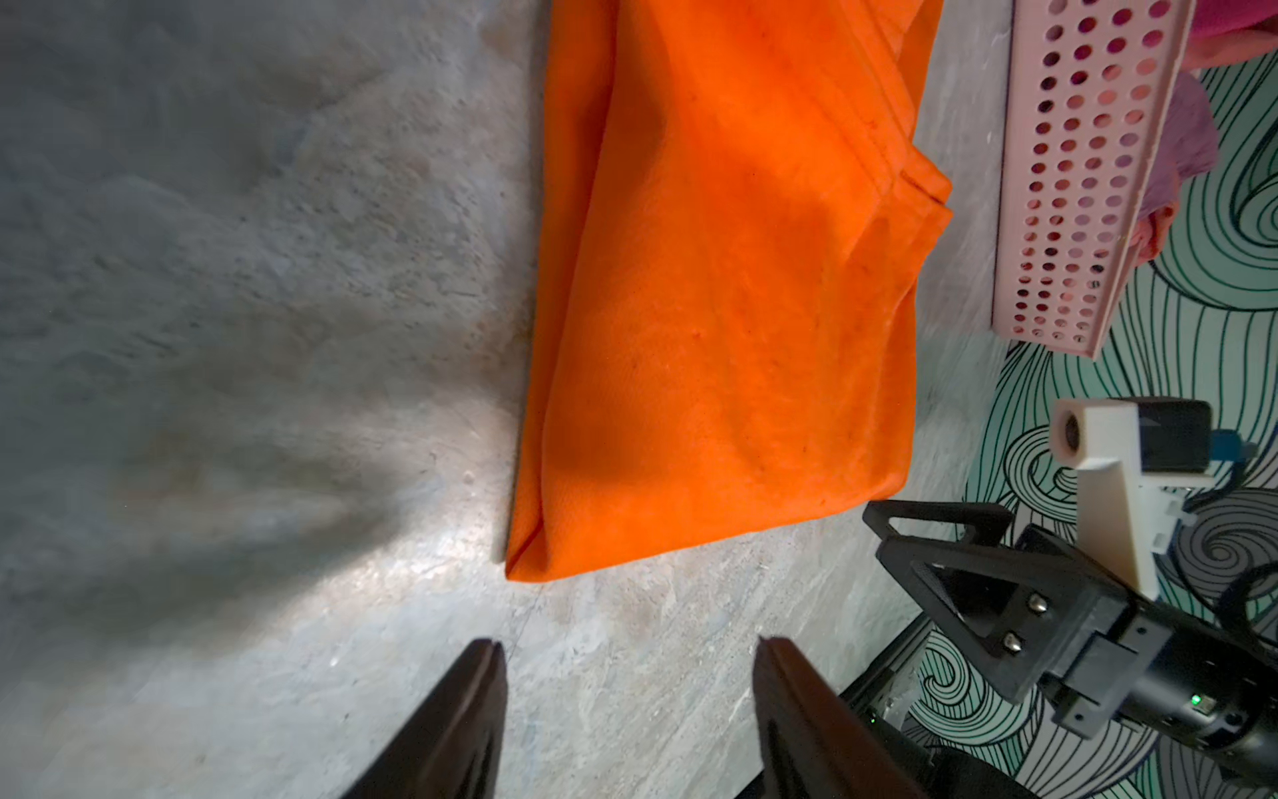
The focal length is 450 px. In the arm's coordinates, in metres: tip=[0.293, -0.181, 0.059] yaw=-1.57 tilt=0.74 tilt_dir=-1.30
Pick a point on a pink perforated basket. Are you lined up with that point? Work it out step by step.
Pink perforated basket: at (1098, 54)
Going straight down, the gripper lands at: (543, 575)
Error right in the picture ≈ 0.381 m
Error up in the picture ≈ 0.192 m
Picture right, in the arm's axes = (cos(yaw), sin(yaw)) = (cos(-1.57), sin(-1.57)) = (0.001, -1.000)
Picture up, in the arm's axes = (-sin(yaw), cos(yaw)) = (1.000, 0.001)
Move = error right * picture right + error up * picture up = 0.381 * (0.001, -1.000) + 0.192 * (1.000, 0.001) = (0.192, -0.381) m
New position = tip + move = (0.293, -0.181) + (0.192, -0.381) = (0.485, -0.562) m
Length of the move = sqrt(0.192^2 + (-0.381)^2) = 0.427 m
Lined up (within 0.02 m)? 0.427 >= 0.02, so no
